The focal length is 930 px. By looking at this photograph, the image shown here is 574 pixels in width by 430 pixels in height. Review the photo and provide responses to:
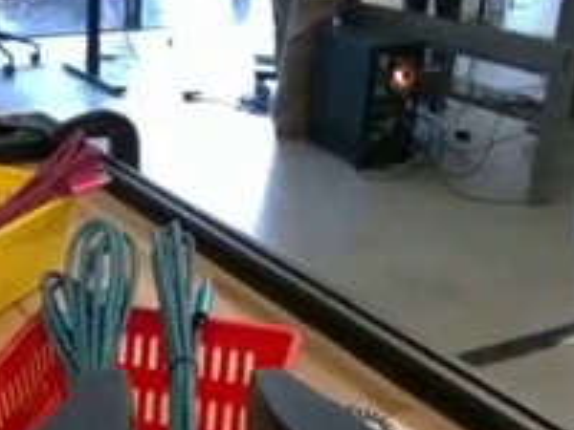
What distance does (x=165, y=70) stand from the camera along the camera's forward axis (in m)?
4.513

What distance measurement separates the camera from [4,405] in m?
0.336

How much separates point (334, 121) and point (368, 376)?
10.598 ft

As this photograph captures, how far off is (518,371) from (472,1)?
1.846 metres

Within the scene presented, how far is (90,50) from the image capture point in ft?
14.431

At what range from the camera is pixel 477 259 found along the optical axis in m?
2.879

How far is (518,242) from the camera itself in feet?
10.026

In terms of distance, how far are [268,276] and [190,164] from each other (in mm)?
3039

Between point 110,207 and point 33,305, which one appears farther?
point 110,207

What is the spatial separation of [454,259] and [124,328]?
2.562 meters

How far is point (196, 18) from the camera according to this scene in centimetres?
479.8

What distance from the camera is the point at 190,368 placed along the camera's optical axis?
0.348 metres

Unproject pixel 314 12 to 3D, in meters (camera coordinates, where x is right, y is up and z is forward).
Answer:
(0.085, 0.753, 3.605)

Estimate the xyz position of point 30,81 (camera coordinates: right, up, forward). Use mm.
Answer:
(-1161, 605, 4126)

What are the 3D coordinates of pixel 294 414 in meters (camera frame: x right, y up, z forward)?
(0.000, -0.020, 0.095)

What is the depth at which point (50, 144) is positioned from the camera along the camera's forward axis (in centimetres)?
77.8

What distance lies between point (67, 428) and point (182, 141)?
380.0cm

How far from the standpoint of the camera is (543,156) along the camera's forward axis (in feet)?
11.034

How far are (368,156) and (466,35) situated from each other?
21.46 inches
